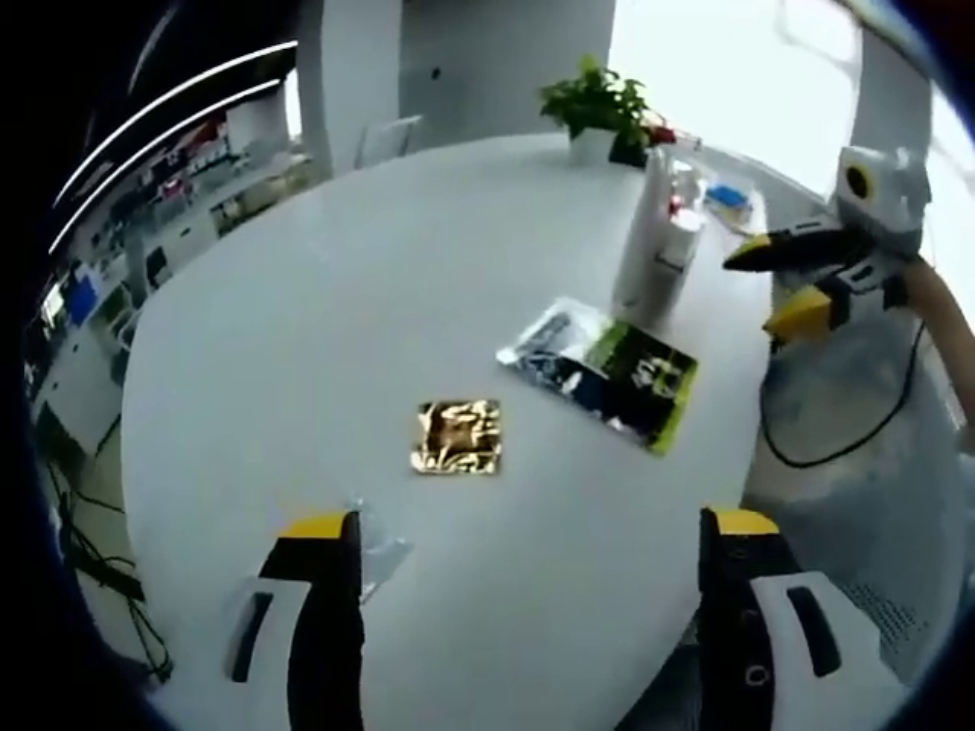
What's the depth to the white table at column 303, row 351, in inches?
Looks like 11.1 in.
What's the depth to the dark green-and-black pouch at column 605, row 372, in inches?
Looks like 10.7 in.
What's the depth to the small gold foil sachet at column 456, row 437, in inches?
Looks like 9.0 in.
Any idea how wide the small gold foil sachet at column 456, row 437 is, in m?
The small gold foil sachet at column 456, row 437: about 0.058 m.
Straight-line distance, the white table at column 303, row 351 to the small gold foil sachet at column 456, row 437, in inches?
That's roughly 7.8 in.
